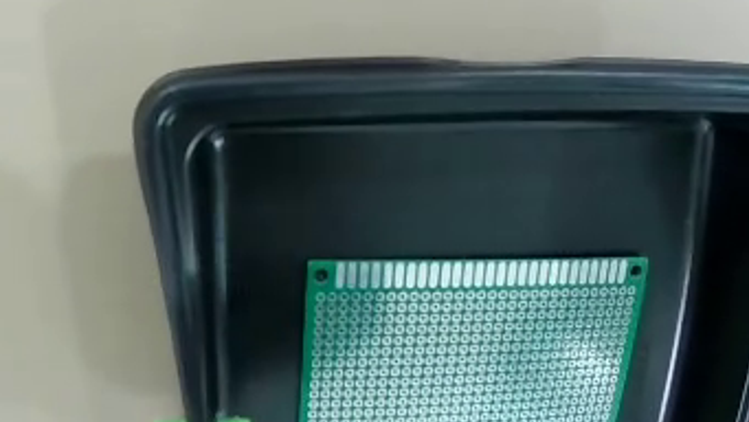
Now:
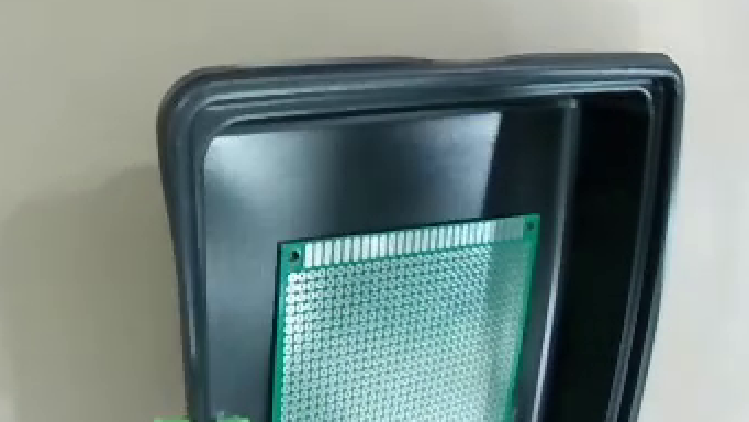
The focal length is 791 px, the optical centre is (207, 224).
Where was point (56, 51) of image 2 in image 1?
out of view
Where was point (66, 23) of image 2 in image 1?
out of view
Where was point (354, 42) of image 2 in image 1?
out of view
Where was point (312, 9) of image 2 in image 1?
out of view
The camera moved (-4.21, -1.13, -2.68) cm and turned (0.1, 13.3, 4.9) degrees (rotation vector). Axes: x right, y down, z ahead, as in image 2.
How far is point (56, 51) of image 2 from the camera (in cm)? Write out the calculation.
Match in image 1: out of view, so can't triangulate
Estimated depth ≈ 15.7 cm
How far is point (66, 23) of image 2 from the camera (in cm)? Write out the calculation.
Match in image 1: out of view, so can't triangulate
Estimated depth ≈ 15.6 cm
